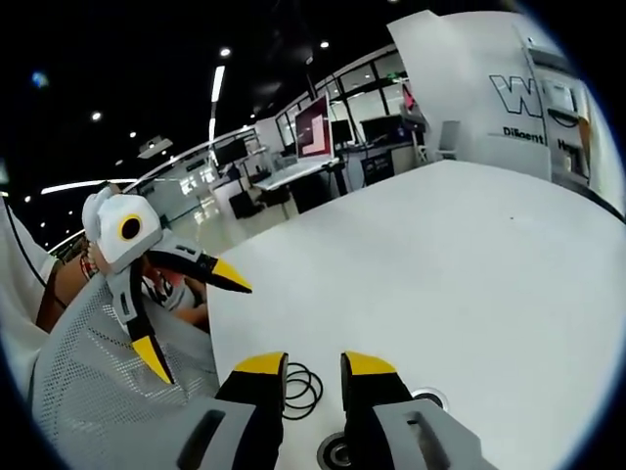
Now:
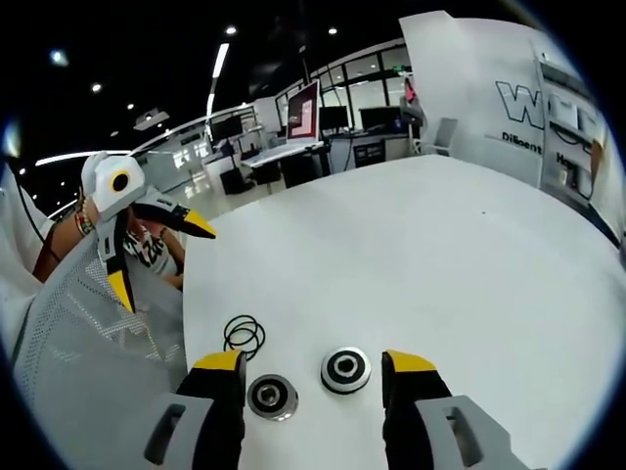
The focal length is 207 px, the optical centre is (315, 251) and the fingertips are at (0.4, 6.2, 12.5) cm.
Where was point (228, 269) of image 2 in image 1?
[260, 307]
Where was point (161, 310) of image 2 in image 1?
[184, 353]
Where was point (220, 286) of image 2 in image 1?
[251, 325]
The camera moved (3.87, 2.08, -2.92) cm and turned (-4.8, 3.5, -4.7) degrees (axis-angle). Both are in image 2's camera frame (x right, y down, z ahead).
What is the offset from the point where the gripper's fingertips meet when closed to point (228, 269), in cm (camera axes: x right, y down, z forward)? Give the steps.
In image 1: (260, 307)
Lens distortion: too large to triangulate
Depth by eye: about 32.2 cm
Right of the camera: about -14.4 cm
Down from the camera: about 3.0 cm
From the fingertips = (right, down, depth) - fingertips = (-14.4, 3.0, 32.2) - (0.4, 6.2, 12.5) = (-14.8, -3.2, 19.7) cm
Between the fingers? no
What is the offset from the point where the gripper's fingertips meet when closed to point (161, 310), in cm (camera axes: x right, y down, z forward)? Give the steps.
In image 1: (184, 353)
Lens distortion: too large to triangulate
Depth by eye: about 23.5 cm
Right of the camera: about -22.6 cm
Down from the camera: about 8.7 cm
From the fingertips = (right, down, depth) - fingertips = (-22.6, 8.7, 23.5) - (0.4, 6.2, 12.5) = (-23.0, 2.5, 11.0) cm
Between the fingers? no
